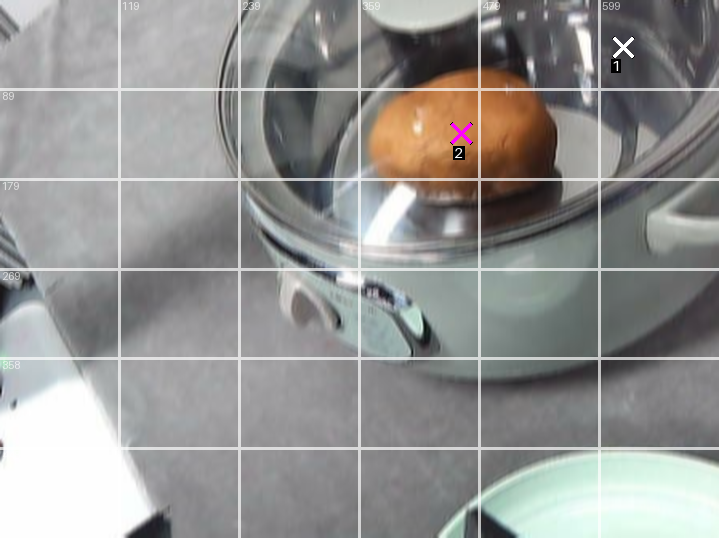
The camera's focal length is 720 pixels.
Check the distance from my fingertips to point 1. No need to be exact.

0.35 metres

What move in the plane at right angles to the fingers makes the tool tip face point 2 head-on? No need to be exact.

right 0.07 metres; up 0.05 metres

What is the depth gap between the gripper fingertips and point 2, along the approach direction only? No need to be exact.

0.25 metres

